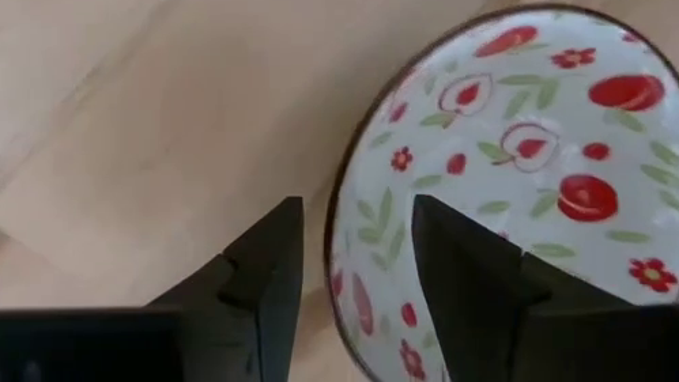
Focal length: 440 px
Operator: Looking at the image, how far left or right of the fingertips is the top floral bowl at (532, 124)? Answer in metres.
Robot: Roughly 0.063 m right for the top floral bowl.
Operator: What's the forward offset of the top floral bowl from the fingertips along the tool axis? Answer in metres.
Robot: Still 0.049 m.
